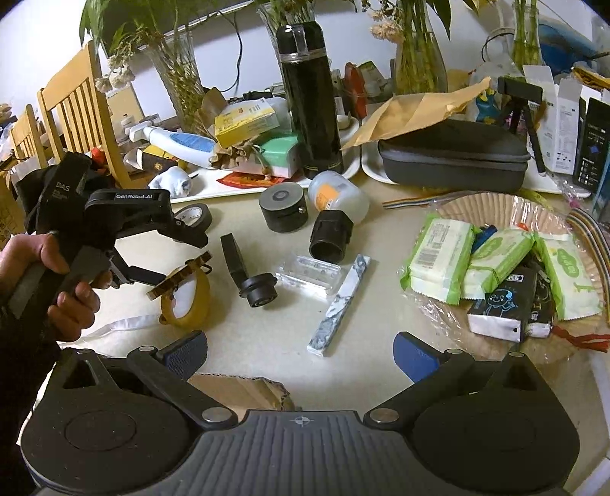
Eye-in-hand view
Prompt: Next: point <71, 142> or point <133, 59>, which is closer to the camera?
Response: Between point <71, 142> and point <133, 59>, the one more in the foreground is point <133, 59>.

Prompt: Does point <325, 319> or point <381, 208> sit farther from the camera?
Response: Of point <325, 319> and point <381, 208>, the one farther from the camera is point <381, 208>.

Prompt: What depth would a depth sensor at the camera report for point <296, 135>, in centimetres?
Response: The camera sees point <296, 135> at a depth of 43.0 centimetres.

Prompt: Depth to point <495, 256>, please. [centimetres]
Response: Point <495, 256> sits 21.3 centimetres from the camera.

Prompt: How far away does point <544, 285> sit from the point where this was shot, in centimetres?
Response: The camera is separated from point <544, 285> by 20.5 centimetres.

